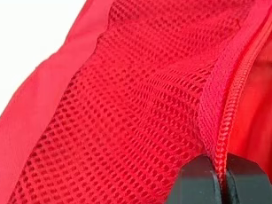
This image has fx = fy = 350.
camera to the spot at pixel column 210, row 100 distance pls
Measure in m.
approximately 0.104 m
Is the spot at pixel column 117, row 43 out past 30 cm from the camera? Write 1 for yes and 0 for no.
0
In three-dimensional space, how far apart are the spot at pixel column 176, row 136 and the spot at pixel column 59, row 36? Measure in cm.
approximately 14.4 cm
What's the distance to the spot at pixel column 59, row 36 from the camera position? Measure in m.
approximately 0.234 m
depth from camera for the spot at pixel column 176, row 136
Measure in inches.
approximately 4.5 in
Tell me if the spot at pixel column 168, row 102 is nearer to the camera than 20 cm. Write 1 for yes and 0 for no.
1
